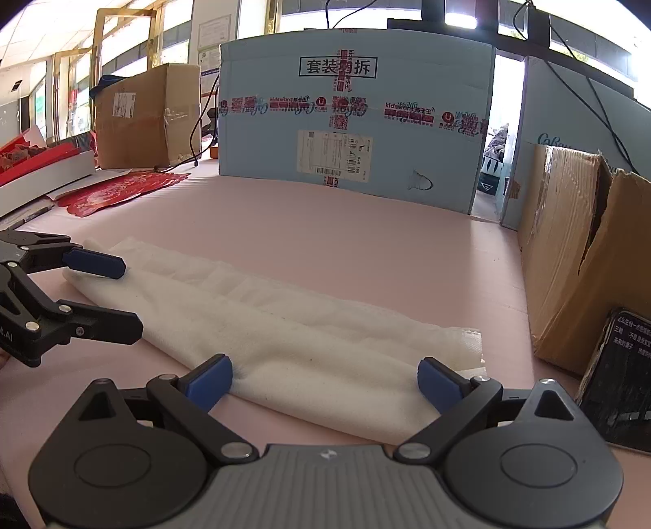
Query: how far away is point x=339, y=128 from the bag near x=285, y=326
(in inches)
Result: 15in.
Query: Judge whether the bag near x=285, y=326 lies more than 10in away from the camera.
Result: No.
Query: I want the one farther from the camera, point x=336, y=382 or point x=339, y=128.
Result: Point x=339, y=128.
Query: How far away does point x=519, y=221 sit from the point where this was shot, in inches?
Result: 15in.
